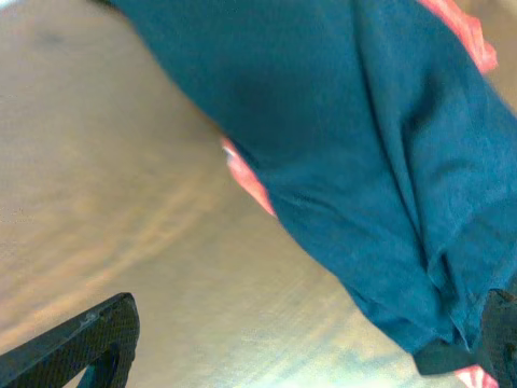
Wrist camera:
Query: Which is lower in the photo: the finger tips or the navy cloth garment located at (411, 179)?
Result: the finger tips
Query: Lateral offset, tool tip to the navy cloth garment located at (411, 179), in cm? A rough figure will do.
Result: right by 9 cm
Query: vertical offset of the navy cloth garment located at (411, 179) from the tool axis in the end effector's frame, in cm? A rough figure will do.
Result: down by 5 cm
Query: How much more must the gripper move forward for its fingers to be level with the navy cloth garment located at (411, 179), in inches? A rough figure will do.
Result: about 8 in
